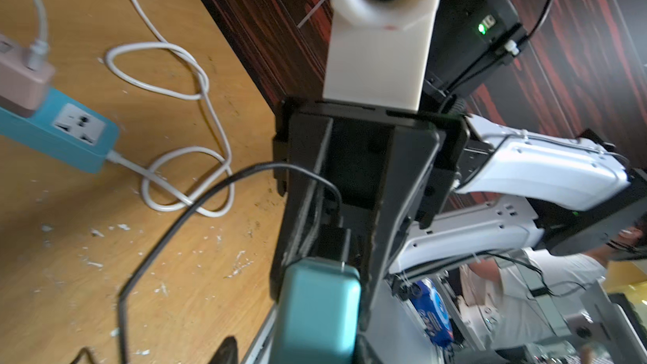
Operator: how far r the fingers from the adapter at (315, 339)
No need to be exact.
Robot: 2 centimetres
